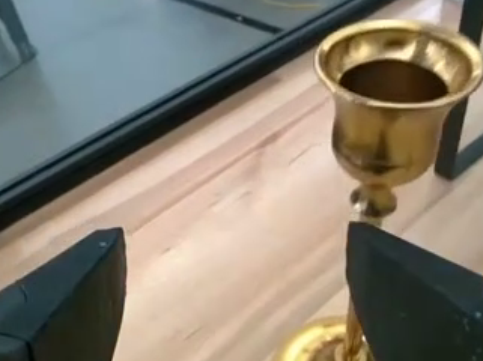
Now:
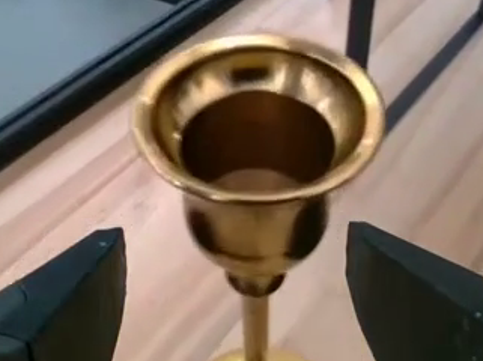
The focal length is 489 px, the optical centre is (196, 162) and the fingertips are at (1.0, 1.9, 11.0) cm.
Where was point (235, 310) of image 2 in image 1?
[331, 285]
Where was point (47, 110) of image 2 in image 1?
[160, 114]
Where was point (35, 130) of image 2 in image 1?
[151, 129]
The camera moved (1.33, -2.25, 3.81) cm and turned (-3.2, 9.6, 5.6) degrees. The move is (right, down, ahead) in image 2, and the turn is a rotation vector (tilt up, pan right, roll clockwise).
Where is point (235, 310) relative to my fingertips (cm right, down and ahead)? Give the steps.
Same point in image 1: (331, 285)
Lens distortion: small
Corrected for the turn = (331, 285) rotated by (3.2, -9.6, -5.6) degrees = (254, 244)
Parallax in y = 244 - 310 = -66 px
Pixels from centre = 244 - 162 = 82 px
Depth = (focal length * move down - pixels from centre * move ahead) / parallax = (489 * (-2.25) - 82 * 3.81) / (-66) = (-1100.25 - 312.42) / (-66) = -1412.67 / (-66) = 21.4 cm
Right of the camera = (x - centre x) * depth / focal length = (235 - 196) * 21.4 / 489 = 1.7 cm
Down from the camera = (y - centre y) * depth / focal length = (310 - 162) * 21.4 / 489 = 6.5 cm
From the fingertips = (right, down, depth) - fingertips = (1.7, 6.5, 21.4) - (1.0, 1.9, 11.0) = (0.7, 4.6, 10.4) cm
Is that point where the fingertips would close? no
